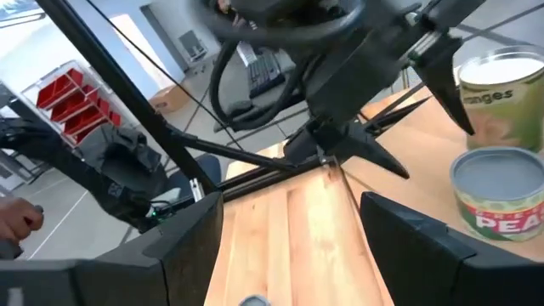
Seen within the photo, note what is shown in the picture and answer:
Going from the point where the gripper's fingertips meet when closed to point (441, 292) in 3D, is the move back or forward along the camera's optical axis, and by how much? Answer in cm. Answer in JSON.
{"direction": "back", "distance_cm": 4.5}

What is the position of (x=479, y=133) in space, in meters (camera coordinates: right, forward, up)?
(0.228, 0.292, 0.023)

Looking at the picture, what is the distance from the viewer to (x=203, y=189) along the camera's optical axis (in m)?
0.715

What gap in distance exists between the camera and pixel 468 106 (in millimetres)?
287

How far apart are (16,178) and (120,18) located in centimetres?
352.5

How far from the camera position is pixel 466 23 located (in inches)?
114.41

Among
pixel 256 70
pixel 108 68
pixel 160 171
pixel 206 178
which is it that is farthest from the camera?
pixel 160 171

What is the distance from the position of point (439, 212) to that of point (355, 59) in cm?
20.8

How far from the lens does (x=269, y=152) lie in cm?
84.4

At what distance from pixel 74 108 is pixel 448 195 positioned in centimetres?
548.4

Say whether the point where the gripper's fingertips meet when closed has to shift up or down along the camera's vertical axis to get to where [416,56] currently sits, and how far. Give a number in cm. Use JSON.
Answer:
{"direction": "up", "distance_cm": 9.0}

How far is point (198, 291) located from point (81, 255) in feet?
10.535

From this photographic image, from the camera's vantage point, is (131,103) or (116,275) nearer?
(116,275)

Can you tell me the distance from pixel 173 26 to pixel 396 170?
6164 mm

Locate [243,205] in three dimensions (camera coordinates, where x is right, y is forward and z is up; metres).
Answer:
(-0.064, 0.707, -0.128)

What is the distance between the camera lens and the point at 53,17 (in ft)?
1.594

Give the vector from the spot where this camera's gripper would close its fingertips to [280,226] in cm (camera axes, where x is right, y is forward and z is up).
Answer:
(1.6, 47.9, -13.3)

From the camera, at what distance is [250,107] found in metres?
1.021

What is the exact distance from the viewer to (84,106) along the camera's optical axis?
4524mm

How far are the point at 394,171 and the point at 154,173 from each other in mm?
1782

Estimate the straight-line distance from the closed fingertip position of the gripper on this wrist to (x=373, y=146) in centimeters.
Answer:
16.1

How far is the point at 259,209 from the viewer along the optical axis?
0.663 meters

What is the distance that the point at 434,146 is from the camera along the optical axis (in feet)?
1.181

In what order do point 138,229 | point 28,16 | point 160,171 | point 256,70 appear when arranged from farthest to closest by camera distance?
point 28,16 → point 160,171 → point 256,70 → point 138,229

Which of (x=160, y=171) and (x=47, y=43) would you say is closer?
(x=160, y=171)

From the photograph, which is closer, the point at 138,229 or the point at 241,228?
the point at 241,228

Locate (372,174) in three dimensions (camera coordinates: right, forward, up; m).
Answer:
(0.143, 0.374, -0.026)
